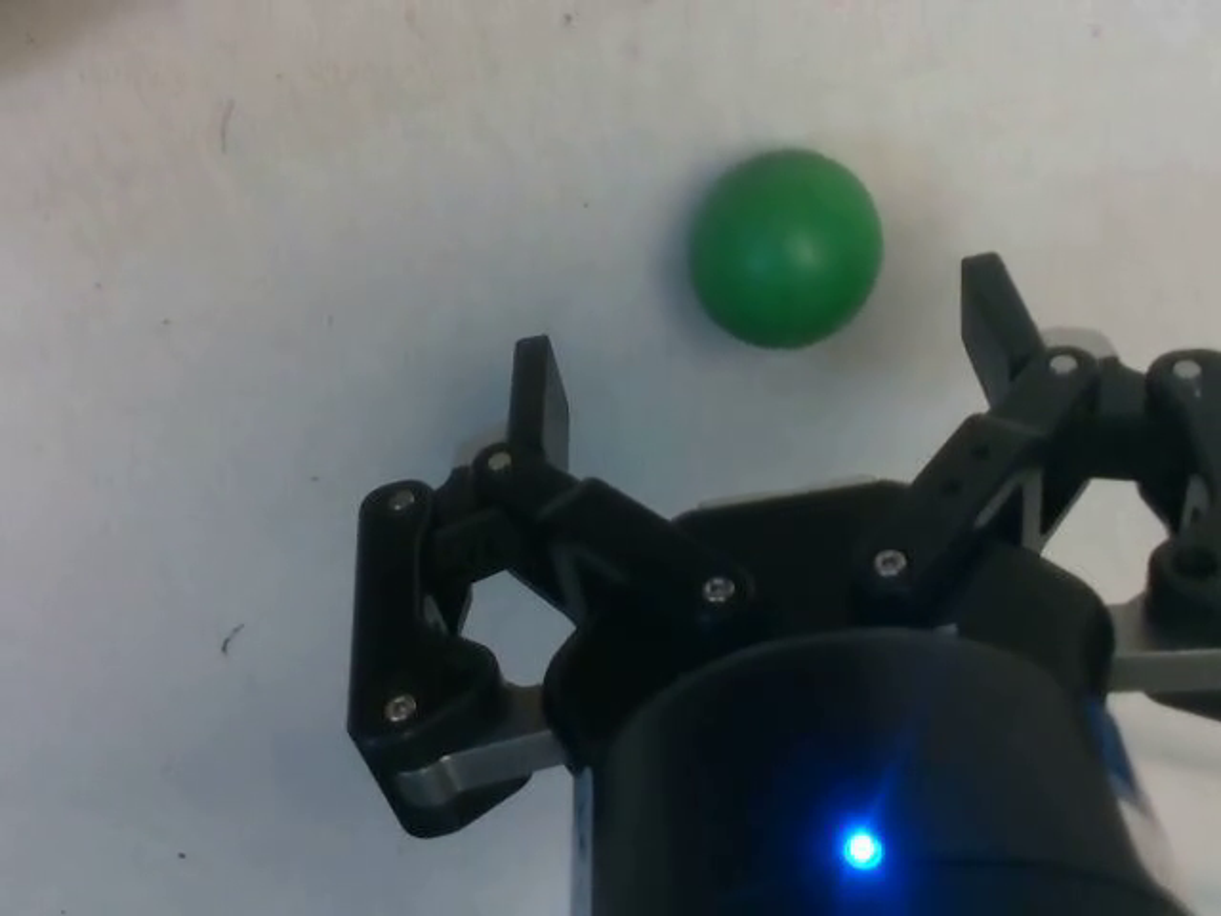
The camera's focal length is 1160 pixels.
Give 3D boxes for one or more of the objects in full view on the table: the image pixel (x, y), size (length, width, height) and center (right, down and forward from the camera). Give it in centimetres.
- green ball: [786, 247], [4.0, 3.6, 3.9], [3.8, -5.2, 26.3] cm

